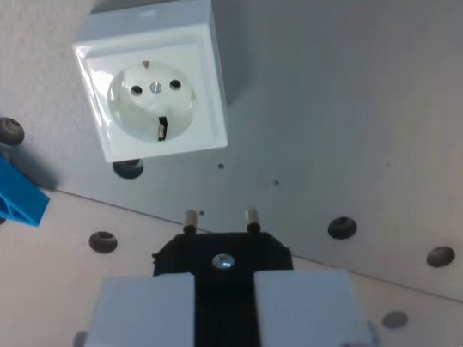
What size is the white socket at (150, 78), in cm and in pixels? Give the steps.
Physical span ≈ 7.3 cm
Opposite edges: (139, 7), (162, 154)
Span in the image = √((162 − 139)² + (154 − 7)²) = 149 px
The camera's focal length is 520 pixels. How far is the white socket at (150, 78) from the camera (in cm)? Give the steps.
Distance from the camera = focal length × physical span / span in the image = 520 × 7.3 / 149 = 25.5 cm
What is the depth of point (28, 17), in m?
0.267
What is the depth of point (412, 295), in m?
0.362
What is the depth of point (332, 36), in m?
0.273
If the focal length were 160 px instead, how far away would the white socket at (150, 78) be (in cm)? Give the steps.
Distance from the camera = focal length × physical span / span in the image = 160 × 7.3 / 149 = 7.8 cm
